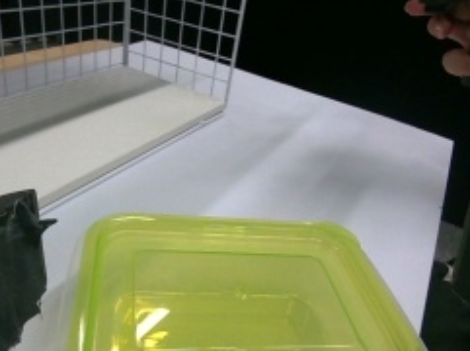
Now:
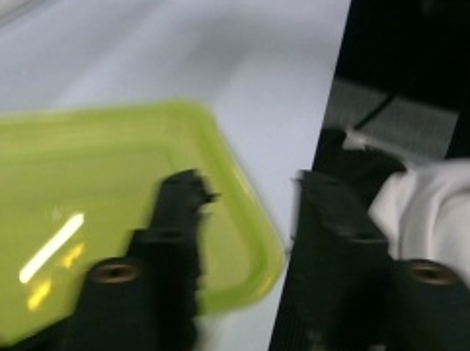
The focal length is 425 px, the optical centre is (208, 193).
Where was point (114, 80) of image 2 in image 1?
[257, 196]
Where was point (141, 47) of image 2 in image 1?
[277, 171]
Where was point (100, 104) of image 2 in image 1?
[248, 213]
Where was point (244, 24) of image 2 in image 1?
[361, 161]
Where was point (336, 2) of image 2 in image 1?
[441, 150]
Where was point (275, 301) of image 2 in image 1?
out of view
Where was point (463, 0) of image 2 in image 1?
out of view
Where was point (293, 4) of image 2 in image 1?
[402, 148]
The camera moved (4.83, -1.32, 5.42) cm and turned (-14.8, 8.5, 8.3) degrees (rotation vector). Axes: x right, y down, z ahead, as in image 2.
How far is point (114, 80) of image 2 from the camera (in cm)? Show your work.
Same point in image 1: (257, 196)
Lens distortion: small
Corrected for the turn = (257, 196) rotated by (14.8, -8.5, -8.3) degrees = (186, 82)
Parallax in x = 186 - 114 = 72 px
Pixels from centre = 186 - 208 = -22 px
Depth = (focal length * move right - pixels from centre * move ahead) / parallax = (425 * 4.83 - (-22) * 5.42) / 72 = (2052.75 - (-119.24)) / 72 = 2171.99 / 72 = 30.2 cm
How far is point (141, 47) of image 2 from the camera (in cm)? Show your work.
Same point in image 1: (277, 171)
Lens distortion: small
Corrected for the turn = (277, 171) rotated by (14.8, -8.5, -8.3) degrees = (203, 52)
Parallax in x = 203 - 141 = 62 px
Pixels from centre = 203 - 208 = -5 px
Depth = (focal length * move right - pixels from centre * move ahead) / parallax = (425 * 4.83 - (-5) * 5.42) / 62 = (2052.75 - (-27.1)) / 62 = 2079.85 / 62 = 33.5 cm
